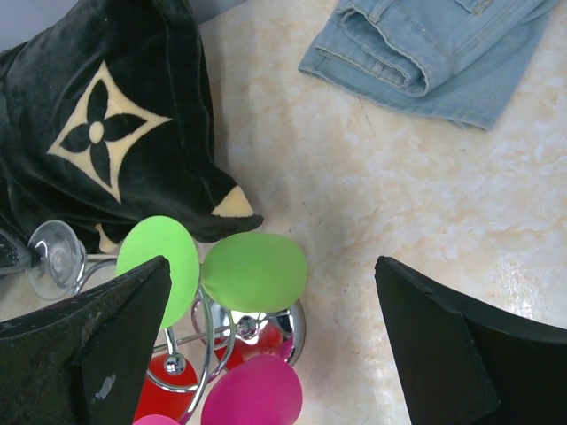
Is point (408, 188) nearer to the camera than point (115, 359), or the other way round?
Closer: point (115, 359)

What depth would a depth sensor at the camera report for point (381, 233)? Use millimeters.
I'd estimate 430 mm.

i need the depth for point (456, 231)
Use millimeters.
It's roughly 395 mm from the lens.

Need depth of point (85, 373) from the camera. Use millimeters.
82 mm.

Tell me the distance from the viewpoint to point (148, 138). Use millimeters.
The depth is 386 mm.

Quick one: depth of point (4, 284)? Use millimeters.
It's roughly 730 mm from the lens.

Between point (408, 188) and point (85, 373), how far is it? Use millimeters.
About 403 mm, straight-line.

